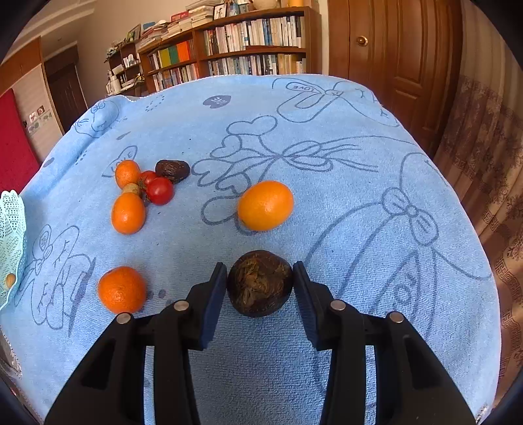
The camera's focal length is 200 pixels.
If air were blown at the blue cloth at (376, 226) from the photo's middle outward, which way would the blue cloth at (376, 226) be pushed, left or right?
right
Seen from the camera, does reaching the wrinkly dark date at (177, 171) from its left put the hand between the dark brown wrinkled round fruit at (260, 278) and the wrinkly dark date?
no
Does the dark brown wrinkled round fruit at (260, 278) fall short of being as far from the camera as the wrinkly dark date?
yes
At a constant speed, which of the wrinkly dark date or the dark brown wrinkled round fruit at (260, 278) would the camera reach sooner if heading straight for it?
the dark brown wrinkled round fruit
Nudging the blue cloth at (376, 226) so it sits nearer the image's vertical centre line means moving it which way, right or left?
left
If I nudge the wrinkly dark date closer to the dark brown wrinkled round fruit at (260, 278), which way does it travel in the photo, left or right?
right
